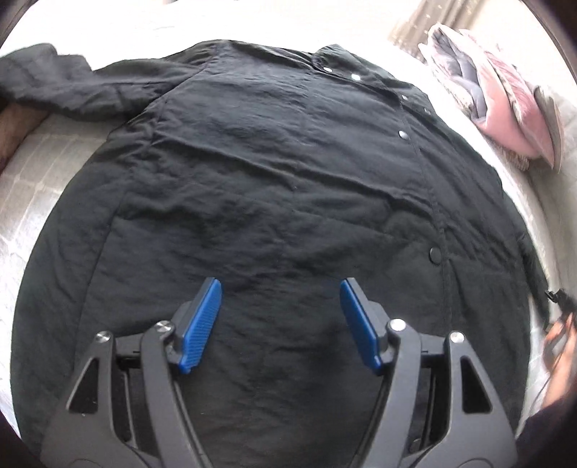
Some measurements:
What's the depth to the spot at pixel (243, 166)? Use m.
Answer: 0.158 m
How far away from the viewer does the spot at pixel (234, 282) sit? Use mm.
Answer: 121 mm
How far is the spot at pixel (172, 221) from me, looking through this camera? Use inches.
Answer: 5.0 in
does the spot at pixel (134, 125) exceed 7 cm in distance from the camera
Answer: Yes
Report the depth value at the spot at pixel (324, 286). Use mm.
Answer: 132 mm
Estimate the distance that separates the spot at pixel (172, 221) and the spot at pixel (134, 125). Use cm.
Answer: 11.1 cm
